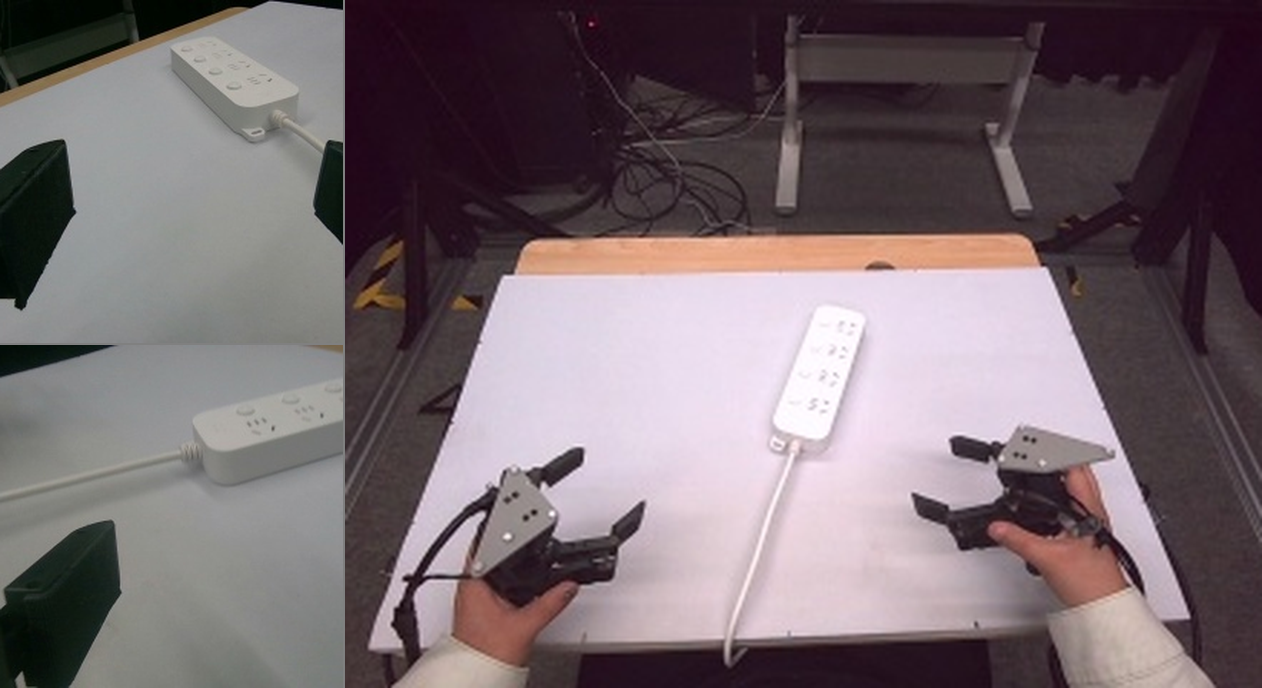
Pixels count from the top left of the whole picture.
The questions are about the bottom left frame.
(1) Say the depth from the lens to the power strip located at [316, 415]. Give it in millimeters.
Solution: 226 mm or so.
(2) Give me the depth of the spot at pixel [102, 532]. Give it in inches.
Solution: Roughly 3.4 in from the viewpoint.
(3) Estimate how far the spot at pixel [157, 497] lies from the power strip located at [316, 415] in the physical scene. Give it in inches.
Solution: About 5.4 in.
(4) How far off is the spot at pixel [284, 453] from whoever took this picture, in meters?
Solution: It's 0.222 m away.
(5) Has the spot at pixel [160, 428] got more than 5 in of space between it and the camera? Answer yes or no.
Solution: yes
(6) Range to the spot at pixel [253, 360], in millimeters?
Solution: 423 mm or so.
